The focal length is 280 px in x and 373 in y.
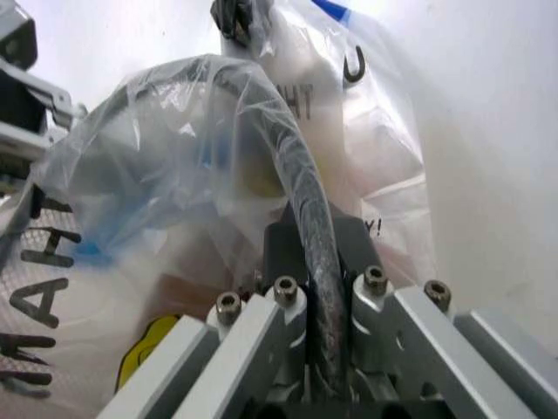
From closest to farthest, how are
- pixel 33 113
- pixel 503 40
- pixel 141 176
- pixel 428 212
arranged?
pixel 141 176 < pixel 33 113 < pixel 428 212 < pixel 503 40

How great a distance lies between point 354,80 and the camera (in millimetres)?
300

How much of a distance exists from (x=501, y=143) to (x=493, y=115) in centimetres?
3.2

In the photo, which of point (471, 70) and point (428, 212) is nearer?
point (428, 212)

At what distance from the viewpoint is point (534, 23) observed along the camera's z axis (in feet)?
1.063

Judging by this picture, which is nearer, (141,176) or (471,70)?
(141,176)

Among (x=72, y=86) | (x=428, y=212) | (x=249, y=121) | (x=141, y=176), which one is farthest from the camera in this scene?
(x=72, y=86)

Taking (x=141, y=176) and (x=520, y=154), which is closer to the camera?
(x=141, y=176)

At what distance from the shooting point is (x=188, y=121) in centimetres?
13.8

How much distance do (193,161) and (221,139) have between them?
0.023 metres

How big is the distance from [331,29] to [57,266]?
0.969 feet

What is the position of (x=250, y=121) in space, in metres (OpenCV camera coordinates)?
(-0.011, -0.029, 0.121)

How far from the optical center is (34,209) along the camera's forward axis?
0.176 m

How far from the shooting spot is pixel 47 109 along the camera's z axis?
0.193m

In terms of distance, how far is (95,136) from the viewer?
0.506 feet

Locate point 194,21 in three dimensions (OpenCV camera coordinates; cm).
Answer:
(-11.4, -19.9, 39.0)

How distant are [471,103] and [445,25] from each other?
0.082m

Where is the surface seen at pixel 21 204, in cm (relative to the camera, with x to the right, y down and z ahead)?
(-16.1, -0.4, 17.5)

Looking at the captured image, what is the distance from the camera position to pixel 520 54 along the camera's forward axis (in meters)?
0.335

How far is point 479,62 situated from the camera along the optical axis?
0.345 meters

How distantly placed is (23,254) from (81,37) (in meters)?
0.367

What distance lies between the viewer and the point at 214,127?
13.4cm

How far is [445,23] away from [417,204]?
0.595 feet
